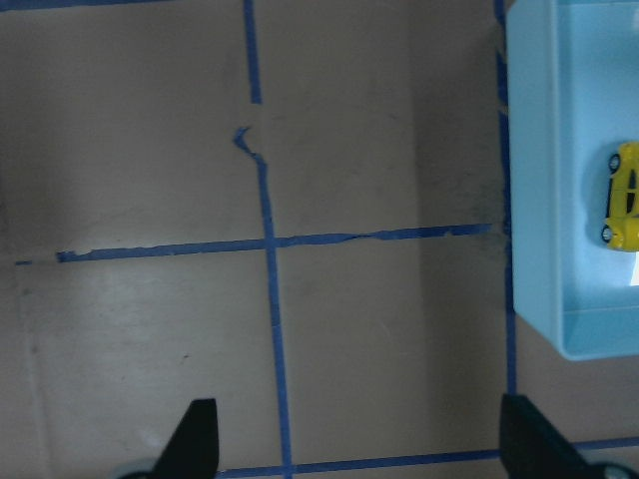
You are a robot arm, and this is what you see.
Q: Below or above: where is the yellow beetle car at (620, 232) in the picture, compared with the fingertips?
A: above
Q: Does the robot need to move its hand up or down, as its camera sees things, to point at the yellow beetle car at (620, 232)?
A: up
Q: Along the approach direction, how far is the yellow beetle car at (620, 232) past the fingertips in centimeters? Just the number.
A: 28.1
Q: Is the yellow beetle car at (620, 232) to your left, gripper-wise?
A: no
